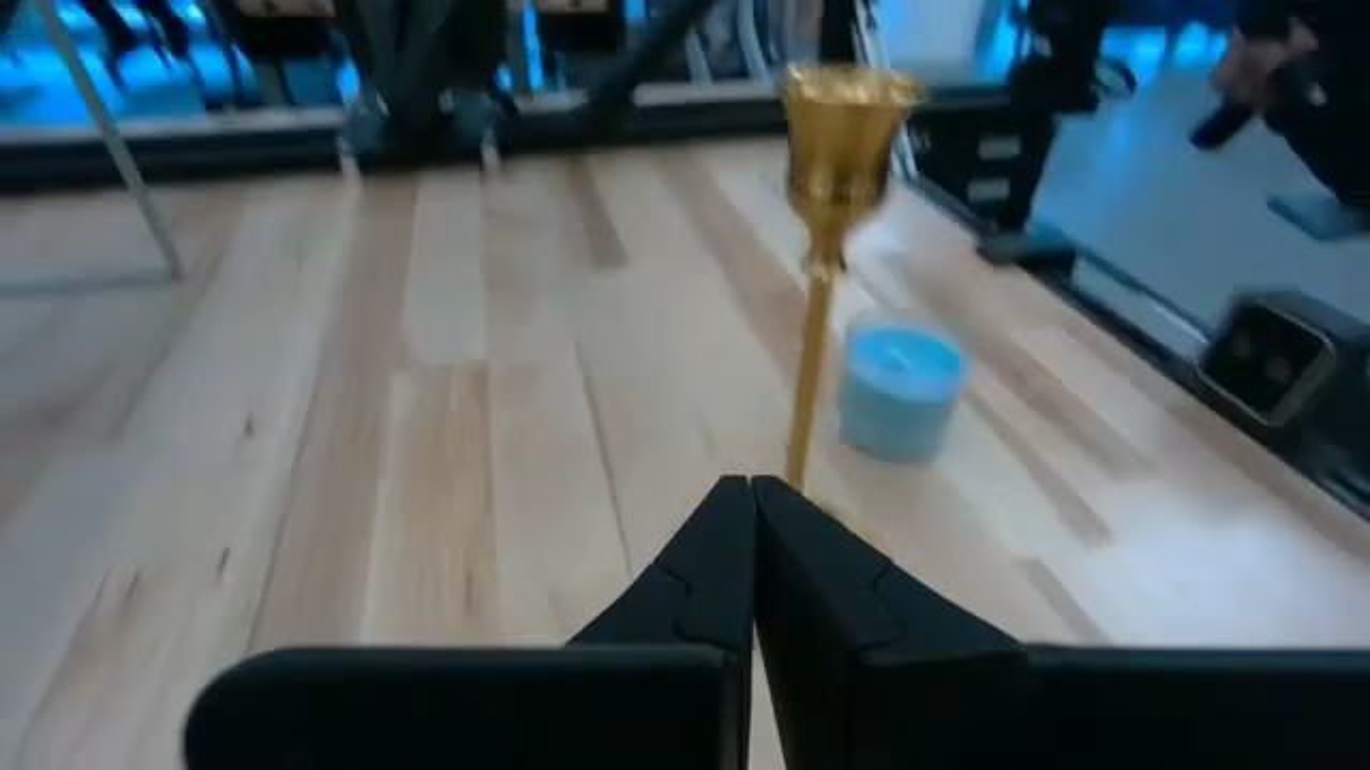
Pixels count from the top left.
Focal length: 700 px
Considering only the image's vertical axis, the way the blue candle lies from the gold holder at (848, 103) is down.
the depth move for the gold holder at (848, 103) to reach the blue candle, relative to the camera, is farther
